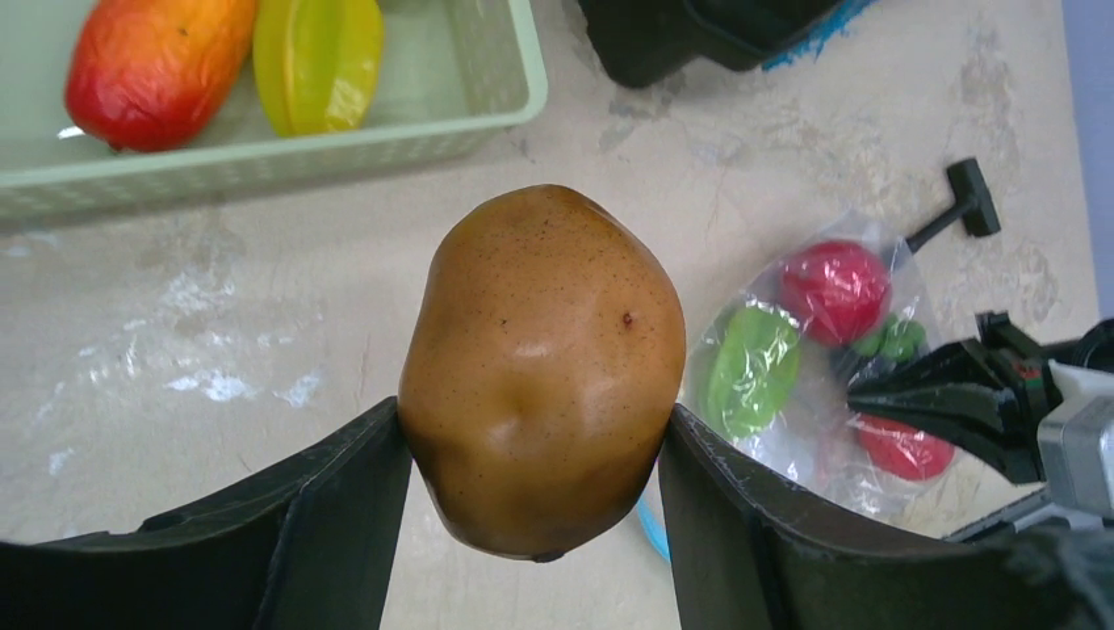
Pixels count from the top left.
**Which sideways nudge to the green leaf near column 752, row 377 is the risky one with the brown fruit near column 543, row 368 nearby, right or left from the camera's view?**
Left.

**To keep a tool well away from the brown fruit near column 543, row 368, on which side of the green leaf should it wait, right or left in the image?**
Right.

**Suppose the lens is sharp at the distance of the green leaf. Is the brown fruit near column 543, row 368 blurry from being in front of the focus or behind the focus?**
In front of the focus.

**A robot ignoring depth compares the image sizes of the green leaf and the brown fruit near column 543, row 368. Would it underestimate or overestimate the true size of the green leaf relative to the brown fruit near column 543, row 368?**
Underestimate.

